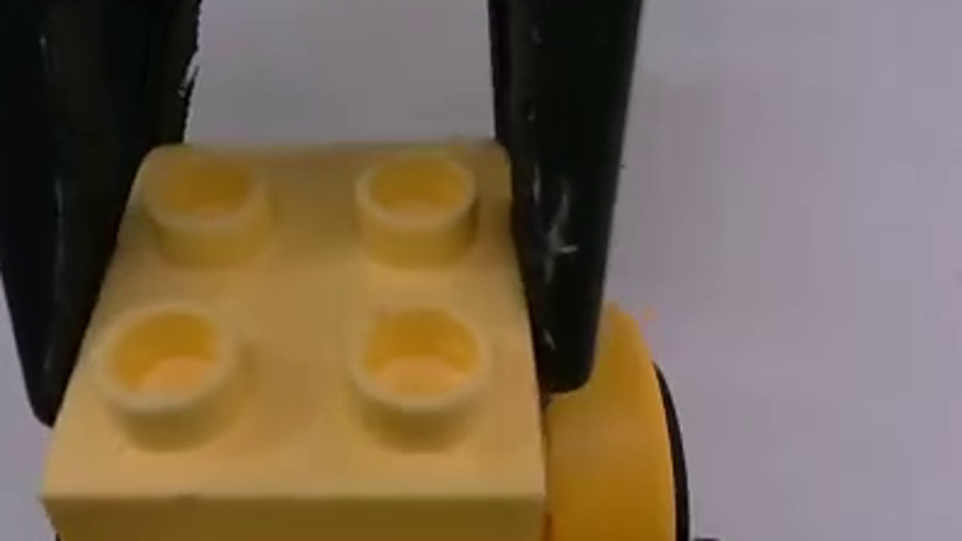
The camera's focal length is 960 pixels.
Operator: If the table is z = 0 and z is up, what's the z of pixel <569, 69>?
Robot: ~6.7 centimetres
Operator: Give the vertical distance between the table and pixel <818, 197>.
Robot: ~0.0 centimetres
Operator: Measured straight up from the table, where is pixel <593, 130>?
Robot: ~6.3 centimetres
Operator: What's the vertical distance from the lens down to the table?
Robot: ~10.8 centimetres
